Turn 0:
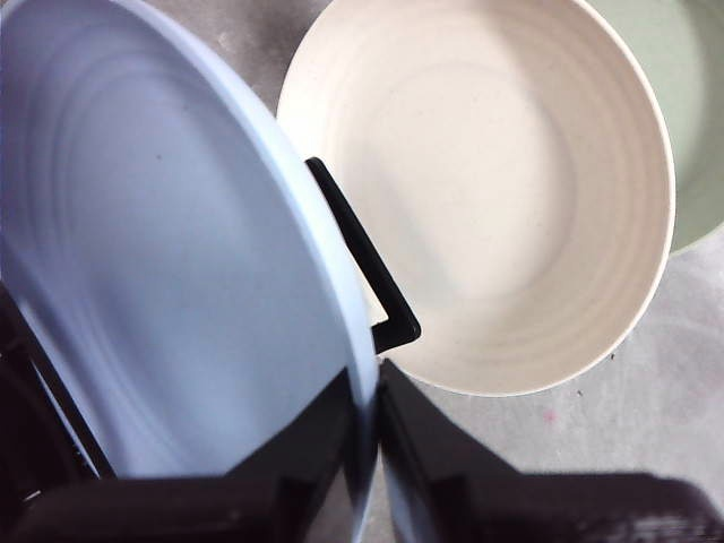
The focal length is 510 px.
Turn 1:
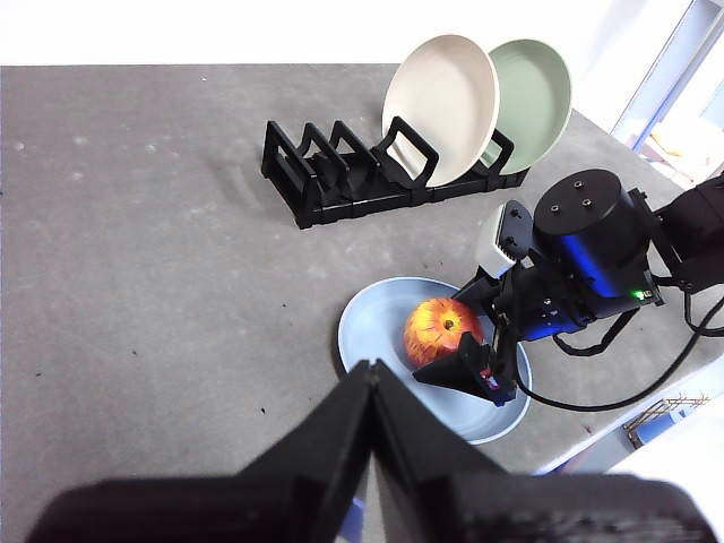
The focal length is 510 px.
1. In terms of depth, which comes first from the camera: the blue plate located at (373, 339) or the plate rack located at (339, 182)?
The blue plate
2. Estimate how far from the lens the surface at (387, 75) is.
38.6 inches
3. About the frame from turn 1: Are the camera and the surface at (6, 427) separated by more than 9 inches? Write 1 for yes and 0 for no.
1
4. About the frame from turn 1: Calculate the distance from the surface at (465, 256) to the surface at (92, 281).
16.6 inches
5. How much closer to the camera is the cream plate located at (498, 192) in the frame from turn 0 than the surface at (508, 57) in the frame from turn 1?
18.3 inches
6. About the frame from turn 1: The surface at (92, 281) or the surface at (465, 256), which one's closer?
The surface at (92, 281)
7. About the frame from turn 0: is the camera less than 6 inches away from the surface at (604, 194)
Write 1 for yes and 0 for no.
0
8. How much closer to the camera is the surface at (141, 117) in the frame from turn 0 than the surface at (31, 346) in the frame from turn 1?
10.7 inches
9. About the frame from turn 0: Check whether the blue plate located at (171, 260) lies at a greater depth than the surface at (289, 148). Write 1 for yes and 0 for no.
1
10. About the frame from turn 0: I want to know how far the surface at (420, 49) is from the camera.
9.4 inches
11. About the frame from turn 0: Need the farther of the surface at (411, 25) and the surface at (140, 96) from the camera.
The surface at (411, 25)
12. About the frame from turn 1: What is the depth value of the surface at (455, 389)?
17.8 inches
